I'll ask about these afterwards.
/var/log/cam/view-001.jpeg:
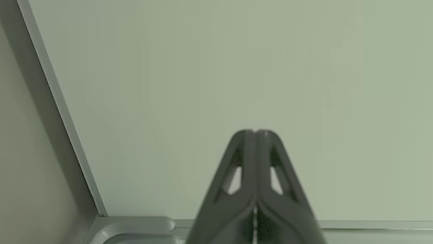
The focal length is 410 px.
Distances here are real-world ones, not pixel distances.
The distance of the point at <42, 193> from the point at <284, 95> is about five hundred thirty-two millimetres.
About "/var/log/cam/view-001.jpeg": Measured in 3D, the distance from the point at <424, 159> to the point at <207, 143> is four hundred twenty-five millimetres.
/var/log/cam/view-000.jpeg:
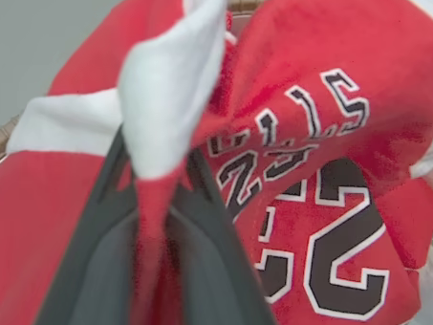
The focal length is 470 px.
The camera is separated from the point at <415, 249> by two hundred fifty-one millimetres.
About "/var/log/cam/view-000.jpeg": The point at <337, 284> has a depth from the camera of two hundred forty-one millimetres.
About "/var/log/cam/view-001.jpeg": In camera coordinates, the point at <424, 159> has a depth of seven hundred fifty-six millimetres.
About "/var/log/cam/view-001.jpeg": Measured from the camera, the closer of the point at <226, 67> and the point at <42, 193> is the point at <226, 67>.
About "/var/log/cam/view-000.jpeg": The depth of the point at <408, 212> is two hundred fifty-one millimetres.
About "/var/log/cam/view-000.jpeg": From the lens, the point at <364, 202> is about two hundred forty-five millimetres away.
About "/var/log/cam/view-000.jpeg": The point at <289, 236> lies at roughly two hundred forty-nine millimetres from the camera.
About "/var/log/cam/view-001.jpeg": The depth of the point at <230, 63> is seven hundred three millimetres.
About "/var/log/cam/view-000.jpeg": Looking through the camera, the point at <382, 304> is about two hundred forty millimetres away.
